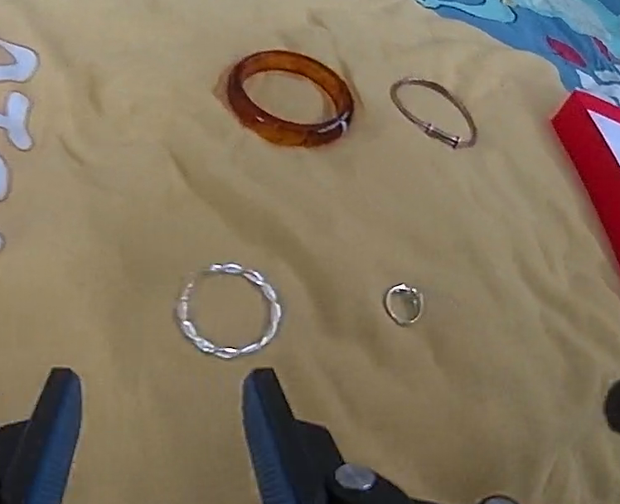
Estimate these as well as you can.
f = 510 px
Operator: Calculate the distance from pixel [539, 270] to the yellow duvet cover seen at [86, 205]. In centimeters, please. Round it.
Robot: roughly 25 cm
Operator: What's the straight distance from pixel [400, 376] over to pixel [306, 196] (centimeters)? Round it.
Robot: roughly 10 cm
Operator: I want the one farther from the camera, pixel [539, 270] or the yellow duvet cover seen at [86, 205].
Robot: pixel [539, 270]
Operator: Along the viewing direction, how far away is pixel [400, 376] (centimeters)? Round it.
Robot: roughly 21 cm
Operator: What is the distance between the camera and pixel [306, 196] (centimeters)? Round it.
Robot: roughly 25 cm
